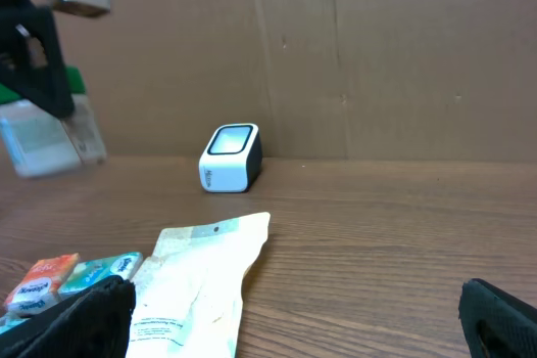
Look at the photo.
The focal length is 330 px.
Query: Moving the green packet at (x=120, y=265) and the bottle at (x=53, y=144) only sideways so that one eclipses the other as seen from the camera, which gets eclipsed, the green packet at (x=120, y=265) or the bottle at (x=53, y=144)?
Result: the green packet
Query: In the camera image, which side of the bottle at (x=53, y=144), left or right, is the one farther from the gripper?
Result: left
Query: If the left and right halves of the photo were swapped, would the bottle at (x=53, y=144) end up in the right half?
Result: yes
